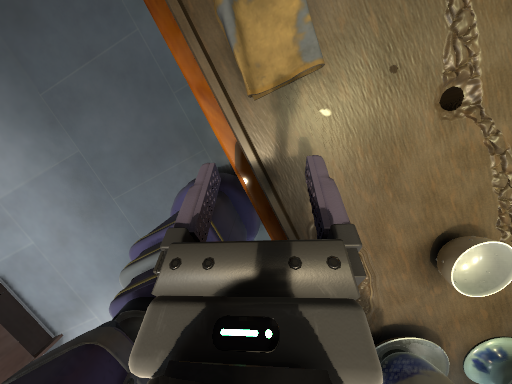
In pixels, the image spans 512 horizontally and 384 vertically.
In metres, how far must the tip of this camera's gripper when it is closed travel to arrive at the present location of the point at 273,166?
0.074

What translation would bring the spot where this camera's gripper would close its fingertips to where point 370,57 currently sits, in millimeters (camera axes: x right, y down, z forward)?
(107, -112, 45)

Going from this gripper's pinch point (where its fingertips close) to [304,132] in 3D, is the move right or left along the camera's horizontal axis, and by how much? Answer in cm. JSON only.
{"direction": "right", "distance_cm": 4.8}

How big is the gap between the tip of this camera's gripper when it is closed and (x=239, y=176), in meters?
0.115

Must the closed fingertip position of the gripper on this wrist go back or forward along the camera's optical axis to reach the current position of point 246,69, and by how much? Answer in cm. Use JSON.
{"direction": "forward", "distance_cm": 4.0}

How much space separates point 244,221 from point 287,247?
755 mm

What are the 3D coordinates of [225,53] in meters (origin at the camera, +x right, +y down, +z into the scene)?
(-0.030, -0.135, 0.177)

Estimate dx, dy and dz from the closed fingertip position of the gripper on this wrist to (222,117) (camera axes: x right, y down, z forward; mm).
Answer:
(-45, -75, 95)

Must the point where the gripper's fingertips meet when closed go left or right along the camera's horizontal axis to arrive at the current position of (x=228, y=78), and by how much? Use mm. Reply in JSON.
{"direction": "left", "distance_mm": 31}

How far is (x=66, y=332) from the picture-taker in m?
1.242

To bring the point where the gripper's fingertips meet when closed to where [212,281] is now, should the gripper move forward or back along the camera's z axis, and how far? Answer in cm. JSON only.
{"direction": "back", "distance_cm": 6.7}

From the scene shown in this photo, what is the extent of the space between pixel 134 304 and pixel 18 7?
1.420m

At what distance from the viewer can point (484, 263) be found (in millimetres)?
207

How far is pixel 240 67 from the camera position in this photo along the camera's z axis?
0.166m

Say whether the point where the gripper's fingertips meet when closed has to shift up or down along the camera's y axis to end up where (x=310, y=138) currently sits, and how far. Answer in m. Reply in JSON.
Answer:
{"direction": "up", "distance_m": 0.040}

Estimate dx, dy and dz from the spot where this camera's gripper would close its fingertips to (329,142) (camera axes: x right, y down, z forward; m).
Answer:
(0.075, -0.036, 0.064)

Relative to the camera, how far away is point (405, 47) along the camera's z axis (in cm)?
17.2

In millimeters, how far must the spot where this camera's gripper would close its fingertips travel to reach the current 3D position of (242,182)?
116

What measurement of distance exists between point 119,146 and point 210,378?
1.178 meters

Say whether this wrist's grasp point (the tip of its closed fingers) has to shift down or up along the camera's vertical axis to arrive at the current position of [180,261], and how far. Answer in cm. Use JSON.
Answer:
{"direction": "down", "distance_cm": 4.3}
